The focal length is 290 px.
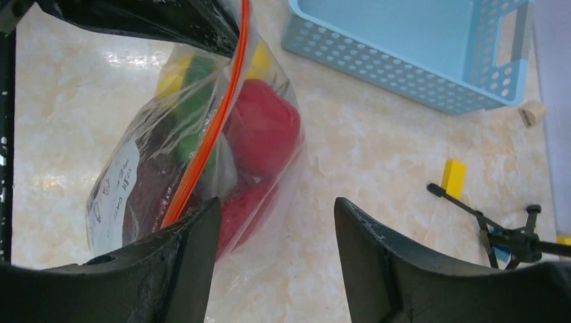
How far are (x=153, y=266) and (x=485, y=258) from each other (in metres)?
0.48

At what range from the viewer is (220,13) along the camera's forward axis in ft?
0.42

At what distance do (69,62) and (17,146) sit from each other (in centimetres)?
9.5

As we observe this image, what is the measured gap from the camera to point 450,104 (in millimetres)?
375

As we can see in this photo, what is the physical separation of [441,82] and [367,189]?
0.15 metres

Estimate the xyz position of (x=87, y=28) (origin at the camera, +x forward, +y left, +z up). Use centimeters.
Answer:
(13.0, 8.9, 6.1)

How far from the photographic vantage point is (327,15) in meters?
0.37

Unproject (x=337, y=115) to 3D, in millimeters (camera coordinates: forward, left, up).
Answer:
(367, -65, 61)

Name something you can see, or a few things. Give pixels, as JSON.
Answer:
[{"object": "red tomato", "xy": [262, 128]}, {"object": "whitish label", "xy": [114, 188]}]

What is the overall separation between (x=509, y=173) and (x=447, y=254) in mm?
168

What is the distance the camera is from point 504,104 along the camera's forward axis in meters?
0.34

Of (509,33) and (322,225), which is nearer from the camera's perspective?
(322,225)

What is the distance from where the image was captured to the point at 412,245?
0.295ft

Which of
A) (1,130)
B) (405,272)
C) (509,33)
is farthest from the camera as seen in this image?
(509,33)

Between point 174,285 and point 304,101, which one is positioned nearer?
point 174,285

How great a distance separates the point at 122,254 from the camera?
0.256ft

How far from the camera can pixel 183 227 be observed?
100 millimetres

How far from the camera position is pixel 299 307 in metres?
0.33
